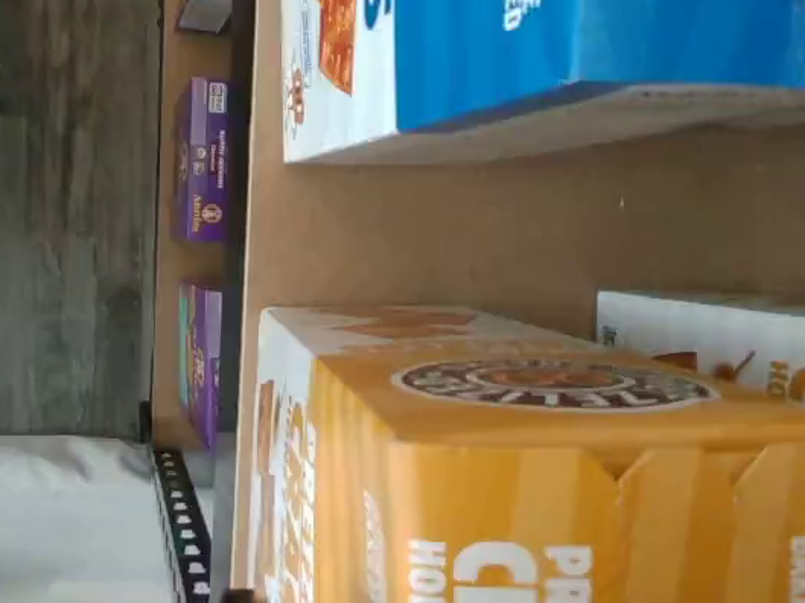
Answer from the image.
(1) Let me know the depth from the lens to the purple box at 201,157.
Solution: 30.0 inches
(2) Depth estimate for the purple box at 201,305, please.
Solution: 31.3 inches
